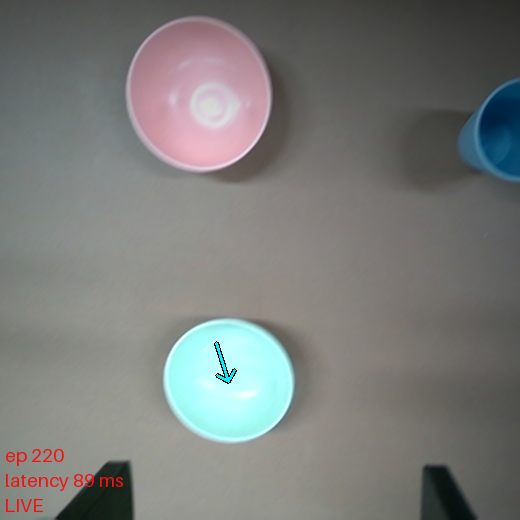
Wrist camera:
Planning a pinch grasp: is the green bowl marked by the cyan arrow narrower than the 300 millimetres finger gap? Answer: Yes
